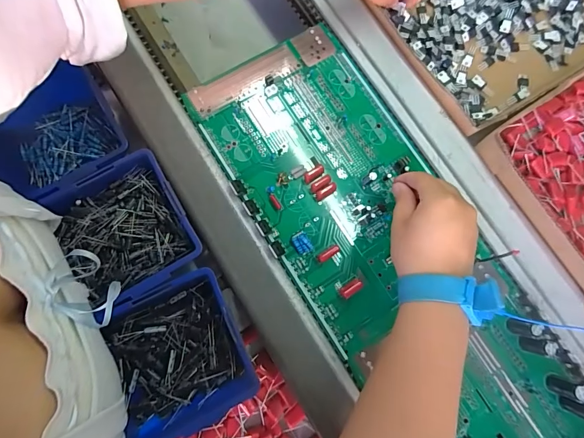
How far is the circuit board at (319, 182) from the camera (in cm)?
36.4
